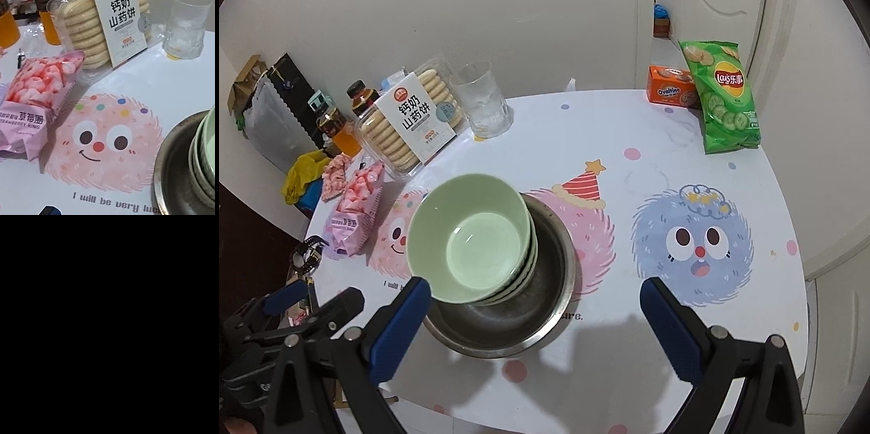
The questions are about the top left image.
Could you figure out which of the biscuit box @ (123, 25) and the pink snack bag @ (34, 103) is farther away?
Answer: the biscuit box
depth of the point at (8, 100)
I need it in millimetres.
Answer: 291 millimetres
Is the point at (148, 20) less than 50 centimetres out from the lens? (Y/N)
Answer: Y
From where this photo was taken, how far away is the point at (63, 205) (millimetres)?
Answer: 267 millimetres
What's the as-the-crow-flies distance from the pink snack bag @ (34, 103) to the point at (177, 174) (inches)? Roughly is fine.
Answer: 8 inches
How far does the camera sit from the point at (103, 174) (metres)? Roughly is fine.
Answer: 0.28 metres
